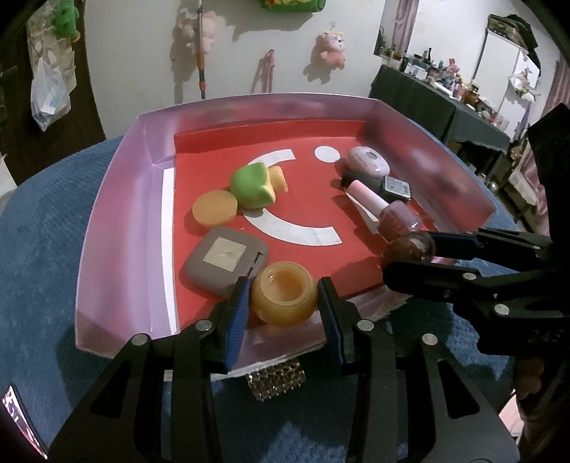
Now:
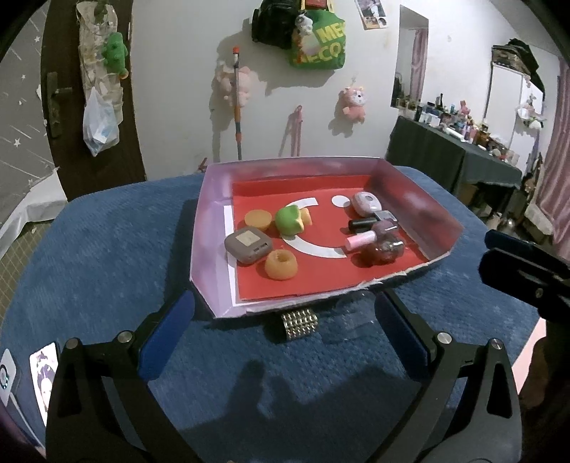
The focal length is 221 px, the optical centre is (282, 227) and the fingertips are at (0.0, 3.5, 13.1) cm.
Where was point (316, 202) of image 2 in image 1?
[293, 156]
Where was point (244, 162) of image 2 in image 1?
[188, 105]
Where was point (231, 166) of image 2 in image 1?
[170, 112]
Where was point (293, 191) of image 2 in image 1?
[258, 141]
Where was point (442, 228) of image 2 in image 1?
[463, 202]
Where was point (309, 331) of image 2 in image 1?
[286, 389]
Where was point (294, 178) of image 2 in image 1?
[259, 123]
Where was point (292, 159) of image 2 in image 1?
[256, 97]
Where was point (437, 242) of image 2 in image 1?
[453, 216]
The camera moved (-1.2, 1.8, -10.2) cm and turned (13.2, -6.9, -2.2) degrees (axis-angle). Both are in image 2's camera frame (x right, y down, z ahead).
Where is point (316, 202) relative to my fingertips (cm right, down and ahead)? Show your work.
Same point in image 1: (293, 156)
Lens distortion: small
With the camera's turn undone = (293, 156) rotated by (-13.2, 6.9, 2.2) degrees = (321, 210)
Disparity in y = 210 − 202 = 8 px, too small to triangulate
Estimated depth ≈ 36.3 cm
Right of the camera = (x − centre x) × depth / focal length = (316 − 282) × 36.3 / 221 = 5.6 cm
Down from the camera = (y − centre y) × depth / focal length = (202 − 227) × 36.3 / 221 = -4.1 cm
Offset = (right, down, depth) − fingertips = (5.6, -4.1, 36.3) − (0.0, 3.5, 13.1) = (5.6, -7.6, 23.2) cm
Between the fingers? no
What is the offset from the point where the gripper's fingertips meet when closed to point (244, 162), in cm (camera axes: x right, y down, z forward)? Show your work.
Same point in image 1: (188, 105)
Lens distortion: too large to triangulate
Estimated depth ≈ 33.0 cm
Right of the camera ≈ -6.0 cm
Down from the camera ≈ -10.2 cm
Offset = (right, down, depth) − fingertips = (-6.0, -10.2, 33.0) − (0.0, 3.5, 13.1) = (-6.0, -13.7, 19.9) cm
Between the fingers? no
